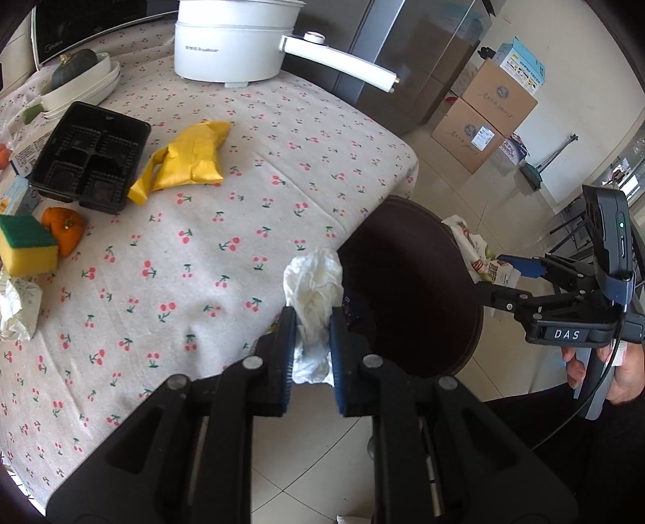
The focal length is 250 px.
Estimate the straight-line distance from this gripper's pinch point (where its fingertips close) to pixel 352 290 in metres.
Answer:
0.426

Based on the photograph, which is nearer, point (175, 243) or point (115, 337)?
point (115, 337)

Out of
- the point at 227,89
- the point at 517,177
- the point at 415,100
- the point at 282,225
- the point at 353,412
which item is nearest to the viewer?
the point at 353,412

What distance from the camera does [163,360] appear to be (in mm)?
143

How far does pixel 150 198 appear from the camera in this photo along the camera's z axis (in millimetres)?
200

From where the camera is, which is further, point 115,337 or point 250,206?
point 250,206

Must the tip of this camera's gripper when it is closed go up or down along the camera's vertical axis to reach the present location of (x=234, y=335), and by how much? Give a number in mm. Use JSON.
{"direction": "down", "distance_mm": 27}

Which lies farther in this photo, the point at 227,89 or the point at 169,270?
the point at 227,89

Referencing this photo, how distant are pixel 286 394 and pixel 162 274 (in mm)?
162

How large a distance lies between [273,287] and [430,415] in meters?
0.150

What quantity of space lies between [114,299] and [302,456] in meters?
0.455

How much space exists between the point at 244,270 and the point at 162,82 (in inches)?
16.22

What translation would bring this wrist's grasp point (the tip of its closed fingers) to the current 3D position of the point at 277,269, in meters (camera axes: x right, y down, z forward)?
(-0.027, -0.022, 0.069)

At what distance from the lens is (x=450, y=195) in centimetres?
91.1

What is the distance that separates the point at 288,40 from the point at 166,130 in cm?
25.5

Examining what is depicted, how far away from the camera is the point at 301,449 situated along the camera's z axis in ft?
1.256

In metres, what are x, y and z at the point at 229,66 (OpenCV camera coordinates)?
(-0.134, -0.304, 0.303)

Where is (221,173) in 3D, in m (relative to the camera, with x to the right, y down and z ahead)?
(-0.085, -0.075, 0.216)

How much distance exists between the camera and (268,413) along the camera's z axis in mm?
63

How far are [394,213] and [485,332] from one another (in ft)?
2.024

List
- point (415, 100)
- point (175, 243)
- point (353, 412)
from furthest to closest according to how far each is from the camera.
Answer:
point (415, 100), point (175, 243), point (353, 412)

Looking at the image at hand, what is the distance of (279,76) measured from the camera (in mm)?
411

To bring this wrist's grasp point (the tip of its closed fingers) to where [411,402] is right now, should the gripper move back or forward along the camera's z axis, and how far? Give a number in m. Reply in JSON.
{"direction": "back", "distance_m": 0.075}

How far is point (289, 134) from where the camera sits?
0.992 ft

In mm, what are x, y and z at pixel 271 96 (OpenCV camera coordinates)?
(-67, -262, 352)

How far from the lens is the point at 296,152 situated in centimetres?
28.4

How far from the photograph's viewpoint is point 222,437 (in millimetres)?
44
